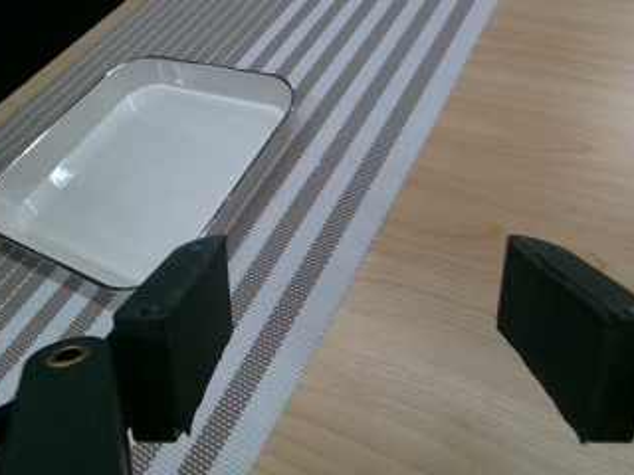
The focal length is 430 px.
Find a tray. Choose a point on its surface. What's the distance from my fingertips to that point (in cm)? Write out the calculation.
Where the fingertips would meet: pixel (363, 270), depth: about 11.2 cm
Tray: pixel (137, 157), depth: about 26.1 cm
Ahead = object depth - fingertip depth = 26.1 - 11.2 = 14.9 cm
Right of the fingertips: about -12.6 cm
Down from the fingertips: about -5.8 cm
Straight-line distance = sqrt(ahead^2 + right^2 + down^2) = sqrt(14.9^2 + (-12.6)^2 + (-5.8)^2) = 20.4 cm
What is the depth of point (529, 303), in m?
0.090
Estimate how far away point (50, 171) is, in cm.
26.5
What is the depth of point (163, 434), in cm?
7.3
